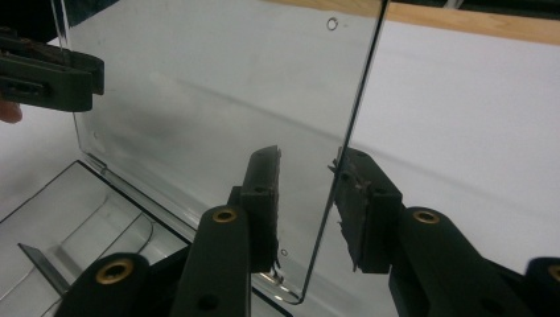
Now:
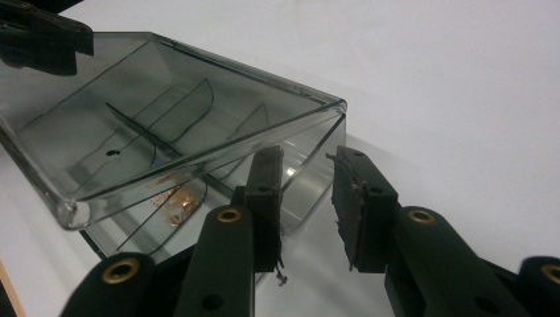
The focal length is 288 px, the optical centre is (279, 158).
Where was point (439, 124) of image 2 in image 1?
hidden
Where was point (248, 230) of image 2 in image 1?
on the gripper
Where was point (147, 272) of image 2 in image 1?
on the gripper
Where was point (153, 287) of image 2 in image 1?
on the gripper
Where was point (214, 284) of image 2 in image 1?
on the gripper
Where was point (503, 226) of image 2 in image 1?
out of view
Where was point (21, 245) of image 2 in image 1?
out of view
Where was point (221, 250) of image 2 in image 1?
on the gripper
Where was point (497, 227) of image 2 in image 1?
out of view
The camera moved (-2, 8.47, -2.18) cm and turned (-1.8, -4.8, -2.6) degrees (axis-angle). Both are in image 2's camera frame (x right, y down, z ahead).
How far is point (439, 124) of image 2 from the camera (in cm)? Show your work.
Same point in image 1: hidden, so can't triangulate
Estimated depth ≈ 18.4 cm
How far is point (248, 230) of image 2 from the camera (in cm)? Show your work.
Same point in image 1: it moves with the camera, so can't triangulate
Estimated depth ≈ 6.6 cm
